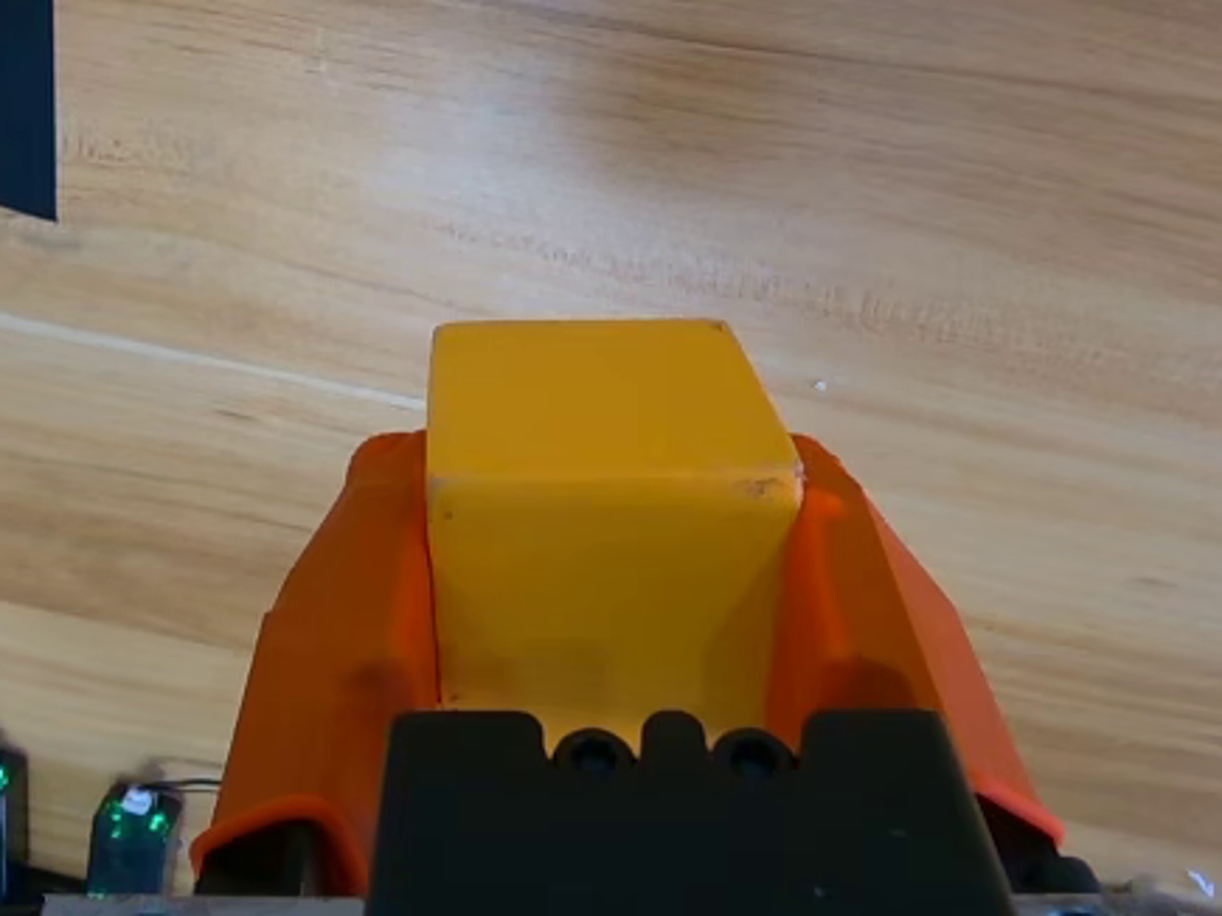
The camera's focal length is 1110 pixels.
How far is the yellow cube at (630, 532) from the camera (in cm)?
12.2
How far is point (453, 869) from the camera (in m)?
0.070
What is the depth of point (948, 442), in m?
0.263
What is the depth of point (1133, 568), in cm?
27.3
